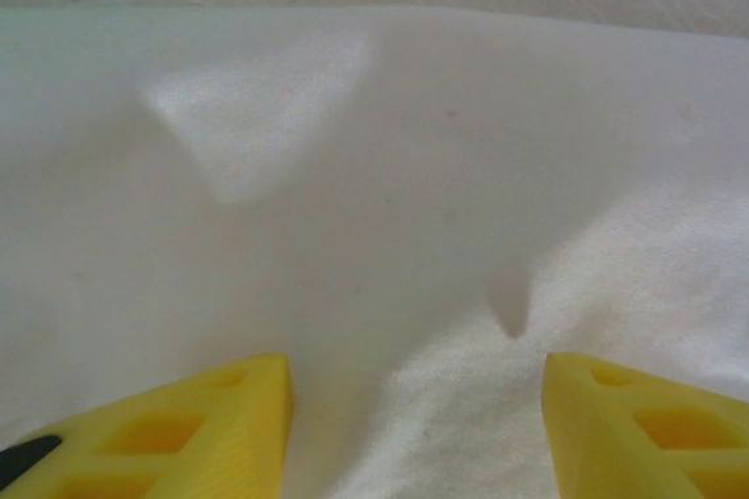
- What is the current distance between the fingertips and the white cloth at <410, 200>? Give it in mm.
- The fingertips are 35mm from the white cloth at <410, 200>.
